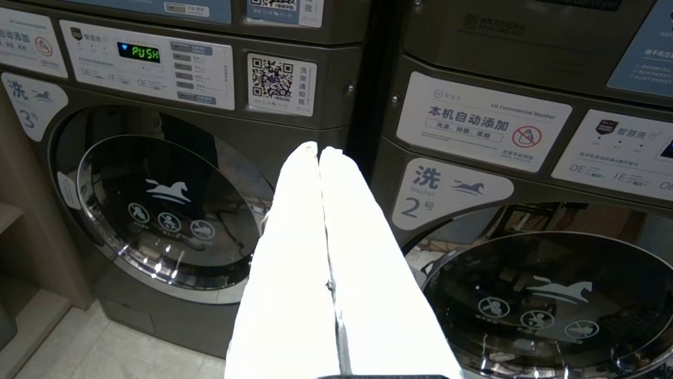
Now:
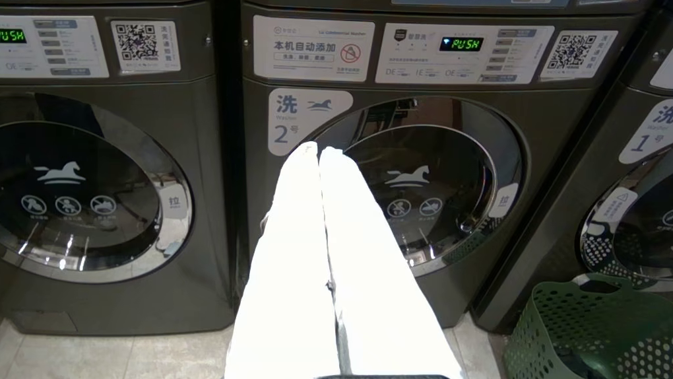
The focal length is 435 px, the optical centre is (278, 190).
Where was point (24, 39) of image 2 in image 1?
[158, 59]
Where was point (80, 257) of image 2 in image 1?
[172, 270]
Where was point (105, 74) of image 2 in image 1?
[231, 106]
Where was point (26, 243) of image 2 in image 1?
[127, 245]
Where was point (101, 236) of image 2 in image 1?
[196, 254]
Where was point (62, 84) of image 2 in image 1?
[186, 108]
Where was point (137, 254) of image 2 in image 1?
[227, 284]
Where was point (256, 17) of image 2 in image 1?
[414, 74]
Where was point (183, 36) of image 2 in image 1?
[323, 81]
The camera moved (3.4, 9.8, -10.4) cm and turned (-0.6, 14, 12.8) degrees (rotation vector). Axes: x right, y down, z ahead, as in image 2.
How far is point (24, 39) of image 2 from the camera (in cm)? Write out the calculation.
Same point in image 1: (158, 59)
Lens distortion: small
Without the rotation = (158, 59) rotated by (0.6, -14, -12.8) degrees = (2, 85)
Shift in y = 85 - 39 = 46 px
Pixels from centre = 85 - 190 = -105 px
Depth = (focal length * move down - pixels from centre * move ahead) / shift = (435 * 9.8 - (-105) * (-10.4)) / 46 = (4263 - 1092) / 46 = 3171 / 46 = 68.9 cm
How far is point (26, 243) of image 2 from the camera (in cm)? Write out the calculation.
Same point in image 1: (127, 245)
Lens distortion: small
Without the rotation = (127, 245) rotated by (0.6, -14, -12.8) degrees = (14, 296)
Shift in y = 296 - 243 = 53 px
Pixels from centre = 296 - 190 = 106 px
Depth = (focal length * move down - pixels from centre * move ahead) / shift = (435 * 9.8 - 106 * (-10.4)) / 53 = (4263 - (-1102.4)) / 53 = 5365.4 / 53 = 101.2 cm
